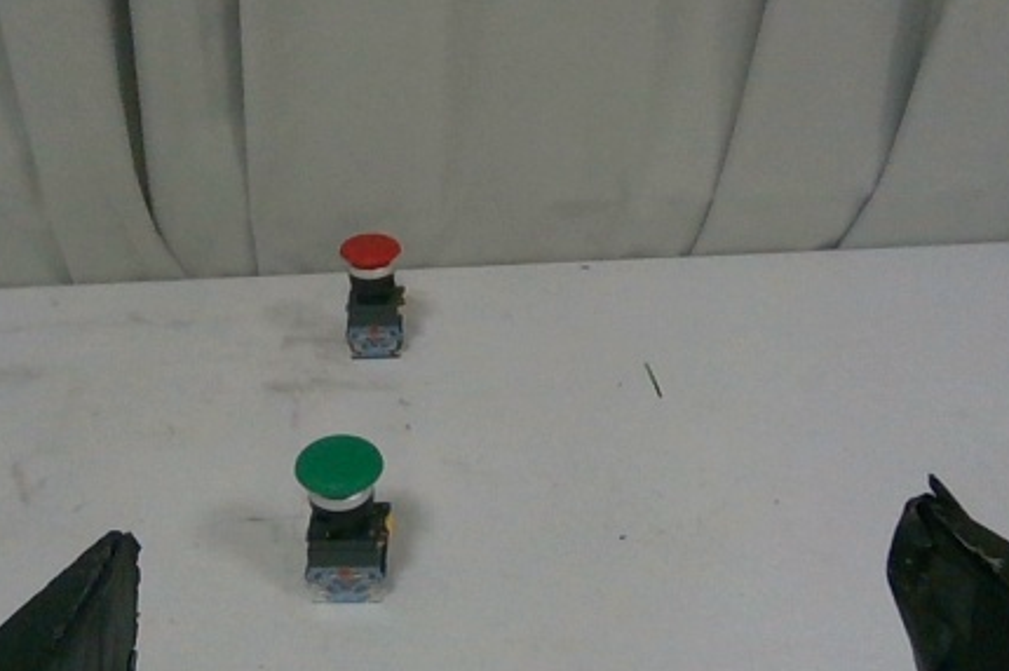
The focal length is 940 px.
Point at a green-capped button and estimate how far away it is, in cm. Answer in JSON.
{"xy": [341, 465], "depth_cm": 40.2}
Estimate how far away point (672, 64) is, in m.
0.632
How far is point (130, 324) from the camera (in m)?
0.661
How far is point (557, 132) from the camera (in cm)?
65.1
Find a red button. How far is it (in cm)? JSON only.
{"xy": [371, 249], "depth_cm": 58.6}
